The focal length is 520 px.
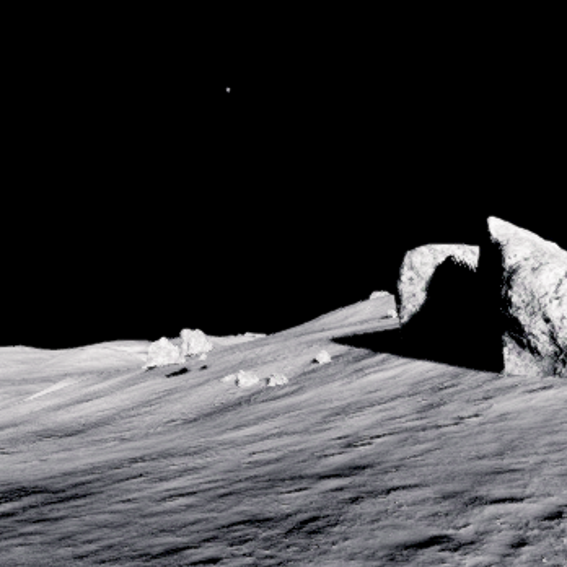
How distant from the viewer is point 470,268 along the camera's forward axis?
32.6 meters

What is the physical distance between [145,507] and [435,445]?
27.7 ft

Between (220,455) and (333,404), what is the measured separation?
312 inches

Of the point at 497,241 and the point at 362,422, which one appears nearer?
the point at 362,422

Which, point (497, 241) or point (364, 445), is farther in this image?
point (497, 241)

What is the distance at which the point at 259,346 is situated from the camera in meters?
74.1

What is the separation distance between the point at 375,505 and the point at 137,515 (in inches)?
255

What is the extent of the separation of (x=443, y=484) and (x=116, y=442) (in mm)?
25556

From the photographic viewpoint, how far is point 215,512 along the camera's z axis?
11.9m

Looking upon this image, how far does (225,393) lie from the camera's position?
42.0m

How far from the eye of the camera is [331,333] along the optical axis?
70.7 meters

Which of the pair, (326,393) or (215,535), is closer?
(215,535)

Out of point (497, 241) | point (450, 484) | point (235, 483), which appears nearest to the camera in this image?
point (450, 484)

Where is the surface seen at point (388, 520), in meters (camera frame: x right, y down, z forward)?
(2.02, 4.61, 9.42)

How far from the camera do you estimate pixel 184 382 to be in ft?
183

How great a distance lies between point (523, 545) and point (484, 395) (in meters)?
13.2

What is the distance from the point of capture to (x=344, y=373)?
35.0 m

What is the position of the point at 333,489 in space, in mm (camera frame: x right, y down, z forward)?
(1212, 5101, 12075)

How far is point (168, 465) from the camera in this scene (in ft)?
66.1

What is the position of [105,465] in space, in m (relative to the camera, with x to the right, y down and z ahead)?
(-8.42, 8.73, 23.59)

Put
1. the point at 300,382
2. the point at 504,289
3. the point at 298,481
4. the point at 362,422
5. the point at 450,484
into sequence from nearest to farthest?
1. the point at 450,484
2. the point at 298,481
3. the point at 362,422
4. the point at 504,289
5. the point at 300,382

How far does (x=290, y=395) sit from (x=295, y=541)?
24.6 m

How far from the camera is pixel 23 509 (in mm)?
16743
